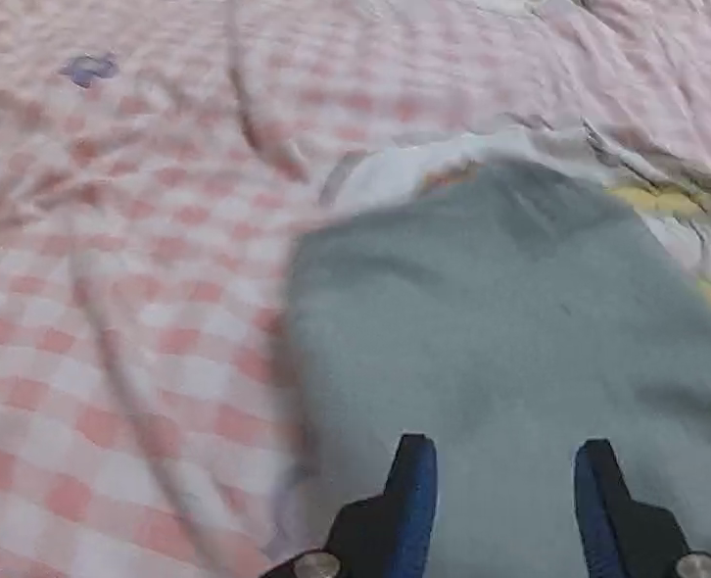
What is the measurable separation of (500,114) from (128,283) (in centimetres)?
30.1

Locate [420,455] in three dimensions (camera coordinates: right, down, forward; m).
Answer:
(0.012, 0.032, 0.114)

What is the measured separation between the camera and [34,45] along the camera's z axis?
18.18 inches

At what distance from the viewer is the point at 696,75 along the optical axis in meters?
0.54

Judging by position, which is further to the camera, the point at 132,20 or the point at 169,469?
the point at 132,20

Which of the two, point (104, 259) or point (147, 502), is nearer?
point (147, 502)

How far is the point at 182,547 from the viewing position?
0.18 metres

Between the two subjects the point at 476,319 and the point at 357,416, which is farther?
the point at 476,319

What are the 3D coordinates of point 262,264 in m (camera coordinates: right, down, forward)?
(-0.048, -0.012, 0.309)

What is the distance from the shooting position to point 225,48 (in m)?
0.48

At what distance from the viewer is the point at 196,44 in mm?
480

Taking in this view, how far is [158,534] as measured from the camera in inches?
7.09

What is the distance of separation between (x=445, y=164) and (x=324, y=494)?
0.27 meters

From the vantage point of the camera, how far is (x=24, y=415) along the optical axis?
0.21m

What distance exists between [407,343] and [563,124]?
29.8 centimetres

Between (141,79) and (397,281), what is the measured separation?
0.32 m

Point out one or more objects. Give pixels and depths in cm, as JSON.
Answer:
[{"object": "grey pants", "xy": [524, 374], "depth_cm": 19.9}, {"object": "bed", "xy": [34, 237], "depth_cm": 31.0}]

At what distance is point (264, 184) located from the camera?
37.5cm
